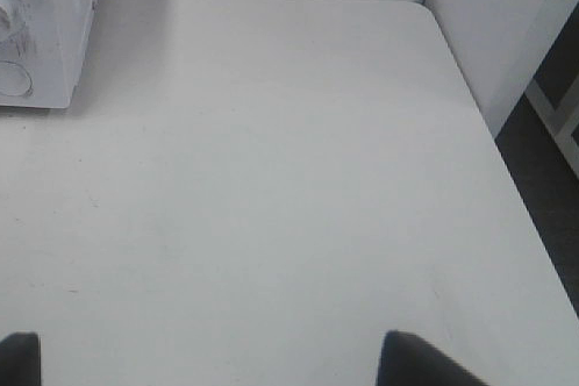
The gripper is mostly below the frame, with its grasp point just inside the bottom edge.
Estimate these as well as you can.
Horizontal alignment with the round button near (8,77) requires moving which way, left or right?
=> Going by the photo, left.
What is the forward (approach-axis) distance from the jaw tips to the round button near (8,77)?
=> 39.5 centimetres from the fingertips.
